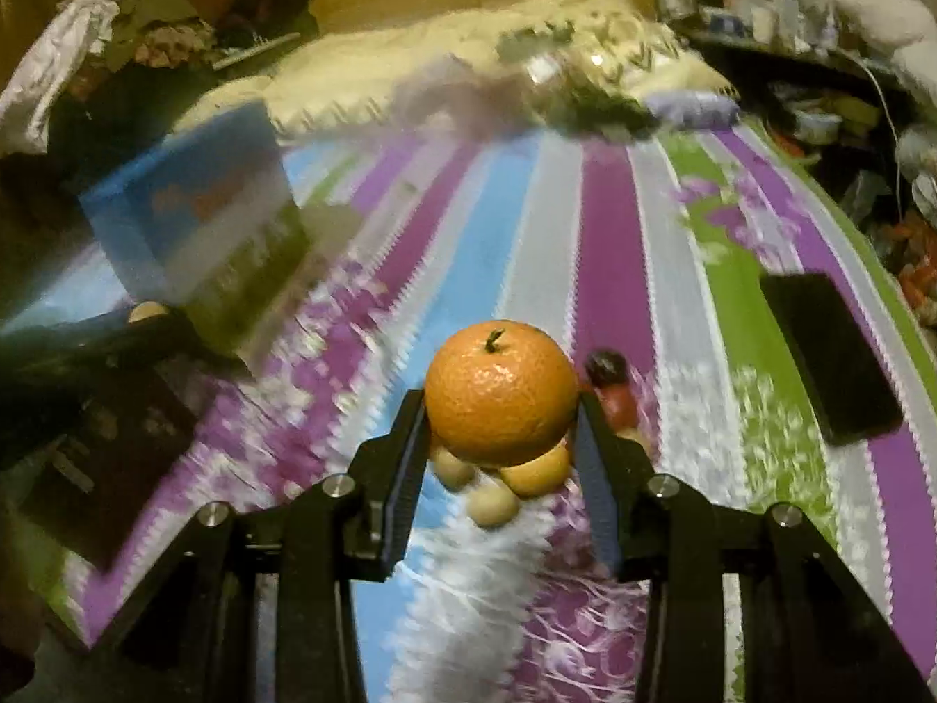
Estimate the distance between the camera and the dark phone at column 854, row 402. Report lengths in mm. Number only.
205
Estimate the distance between the camera and the orange at column 499, row 383. Report lengths in mm. Number only.
104
Estimate the distance between the camera and the round tan fruit at column 491, row 505. Report lengths in mm. Number only.
207
In the real world, how wide is the orange at column 499, row 383? Report lengths in mm. Number only.
41
What is the distance between the orange at column 499, row 383 and the dark phone at column 854, row 402, measured point to point? Report lengths in mm. Number only.
266
